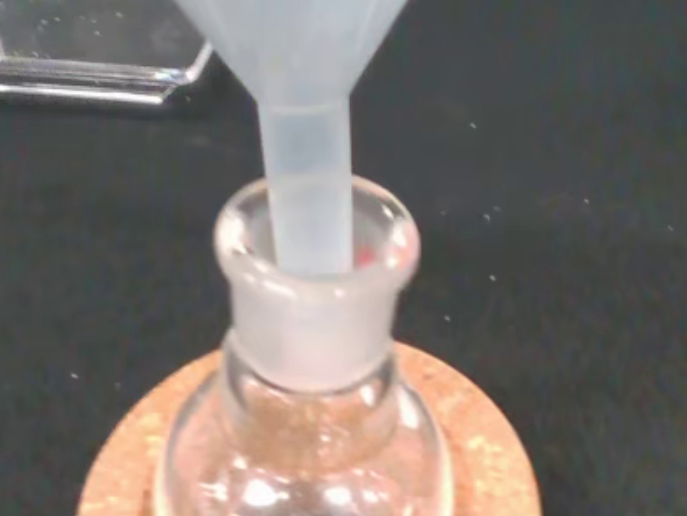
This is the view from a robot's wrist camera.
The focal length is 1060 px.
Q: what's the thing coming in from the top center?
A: It's a translucent white plastic funnel.
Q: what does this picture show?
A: A close view of a plastic funnel inserted in the neck of a clear glass flask, which rests on a cork ring on a black surface.
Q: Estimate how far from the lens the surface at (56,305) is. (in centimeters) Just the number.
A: 25.5
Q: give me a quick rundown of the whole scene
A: A clear glass flask sits on a round cork ring on a black surface dotted with small white specks. A translucent plastic funnel has its stem down in the flask's neck. Part of a clear, transparent item with a rounded corner shows at the top left.
